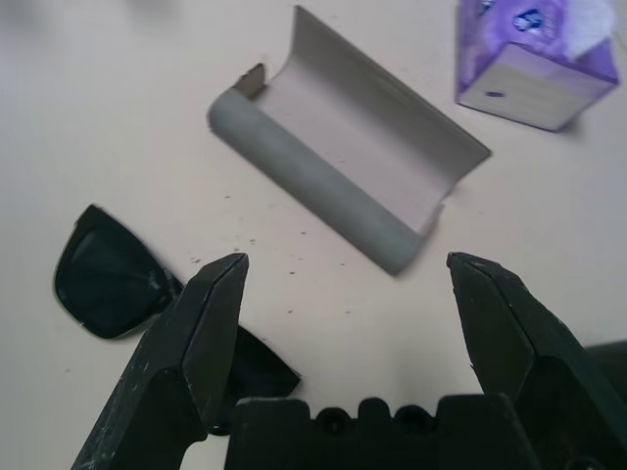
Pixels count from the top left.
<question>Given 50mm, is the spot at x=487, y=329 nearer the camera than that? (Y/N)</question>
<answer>N</answer>
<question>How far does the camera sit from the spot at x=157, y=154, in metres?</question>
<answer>0.239m</answer>
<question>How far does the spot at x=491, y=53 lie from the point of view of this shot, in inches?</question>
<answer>10.6in</answer>
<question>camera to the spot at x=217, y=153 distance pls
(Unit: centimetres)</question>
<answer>24.9cm</answer>
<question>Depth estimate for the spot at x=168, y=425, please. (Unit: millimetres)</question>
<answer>76mm</answer>
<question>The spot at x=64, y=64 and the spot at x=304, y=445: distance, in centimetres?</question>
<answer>28.5cm</answer>
